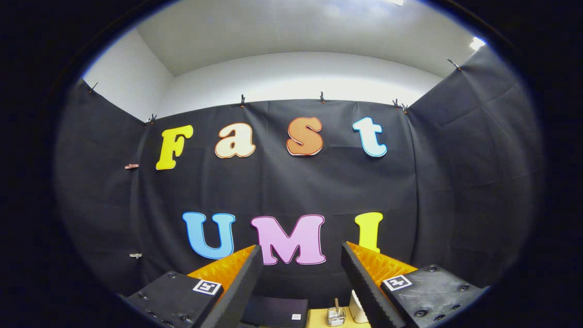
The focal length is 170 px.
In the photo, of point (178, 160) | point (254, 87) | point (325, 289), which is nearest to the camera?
point (325, 289)

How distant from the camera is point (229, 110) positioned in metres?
0.862

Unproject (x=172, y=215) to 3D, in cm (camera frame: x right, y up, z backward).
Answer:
(-64.8, -30.4, -67.3)

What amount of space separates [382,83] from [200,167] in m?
1.840

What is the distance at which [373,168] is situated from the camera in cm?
73.6

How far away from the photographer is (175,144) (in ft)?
2.569

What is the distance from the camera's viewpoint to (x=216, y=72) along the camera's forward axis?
60.41 inches

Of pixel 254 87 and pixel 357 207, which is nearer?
pixel 357 207

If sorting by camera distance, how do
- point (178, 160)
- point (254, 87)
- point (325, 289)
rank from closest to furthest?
1. point (325, 289)
2. point (178, 160)
3. point (254, 87)

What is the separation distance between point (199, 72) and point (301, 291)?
265.9cm

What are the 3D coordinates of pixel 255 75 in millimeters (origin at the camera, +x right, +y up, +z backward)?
(-377, 1033, -1429)

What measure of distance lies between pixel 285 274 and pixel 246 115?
91.6cm

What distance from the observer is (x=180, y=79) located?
1.589 meters

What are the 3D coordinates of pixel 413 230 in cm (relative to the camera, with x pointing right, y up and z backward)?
(63.5, -39.5, -61.9)

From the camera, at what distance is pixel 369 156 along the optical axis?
75.3cm

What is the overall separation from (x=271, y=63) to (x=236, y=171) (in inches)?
60.40

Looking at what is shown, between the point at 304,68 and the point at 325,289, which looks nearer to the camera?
the point at 325,289

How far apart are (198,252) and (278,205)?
518mm

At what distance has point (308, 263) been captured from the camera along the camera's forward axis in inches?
23.20

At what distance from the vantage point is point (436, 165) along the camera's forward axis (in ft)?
2.172

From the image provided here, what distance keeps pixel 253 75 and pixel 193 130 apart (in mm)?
1023

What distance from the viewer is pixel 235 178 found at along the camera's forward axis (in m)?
0.732

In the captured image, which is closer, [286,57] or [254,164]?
[254,164]
